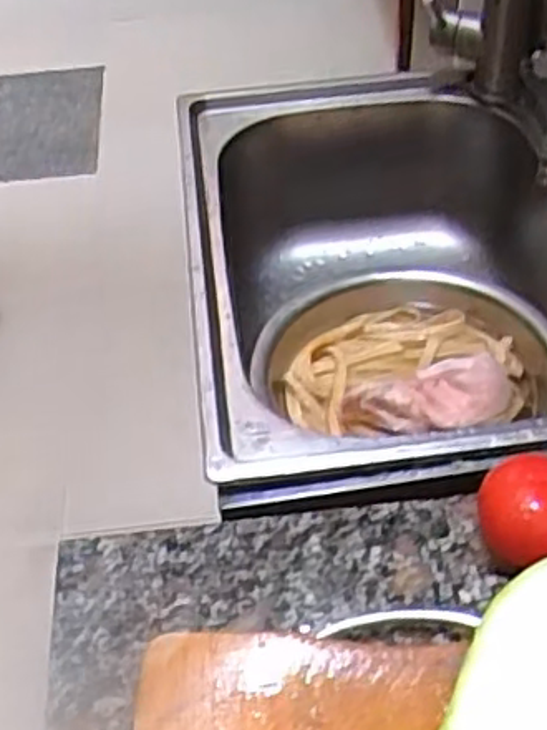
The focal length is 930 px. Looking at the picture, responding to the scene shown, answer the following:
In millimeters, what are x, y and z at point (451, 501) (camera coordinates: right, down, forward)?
(113, 87, 582)

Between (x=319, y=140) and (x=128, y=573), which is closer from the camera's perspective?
(x=128, y=573)

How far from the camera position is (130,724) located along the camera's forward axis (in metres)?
0.499

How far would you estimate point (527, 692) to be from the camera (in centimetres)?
41.6

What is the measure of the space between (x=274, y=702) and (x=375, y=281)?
51.4 centimetres

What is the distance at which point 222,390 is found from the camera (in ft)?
2.246

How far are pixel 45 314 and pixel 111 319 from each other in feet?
0.479

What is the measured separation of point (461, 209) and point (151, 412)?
4.016 feet

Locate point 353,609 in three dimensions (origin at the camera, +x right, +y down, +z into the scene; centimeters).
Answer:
(4.7, 14.3, 53.5)

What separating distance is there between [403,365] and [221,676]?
1.440 ft

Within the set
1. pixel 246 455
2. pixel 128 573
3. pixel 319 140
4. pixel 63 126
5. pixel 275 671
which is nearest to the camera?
pixel 275 671

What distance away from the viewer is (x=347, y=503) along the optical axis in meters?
0.607

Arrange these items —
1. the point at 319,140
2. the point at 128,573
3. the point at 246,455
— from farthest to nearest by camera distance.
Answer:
the point at 319,140
the point at 246,455
the point at 128,573

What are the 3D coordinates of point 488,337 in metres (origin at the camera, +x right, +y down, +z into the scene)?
(0.204, -0.025, 0.876)

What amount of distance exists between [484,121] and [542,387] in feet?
0.943

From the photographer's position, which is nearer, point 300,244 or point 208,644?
point 208,644

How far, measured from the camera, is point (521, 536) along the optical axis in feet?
1.752

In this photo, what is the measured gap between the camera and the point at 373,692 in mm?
480

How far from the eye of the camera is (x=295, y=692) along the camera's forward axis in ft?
1.585

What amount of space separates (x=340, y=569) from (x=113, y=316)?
1640mm

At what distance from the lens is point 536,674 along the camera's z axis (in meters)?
0.418

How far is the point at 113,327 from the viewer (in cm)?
212.6
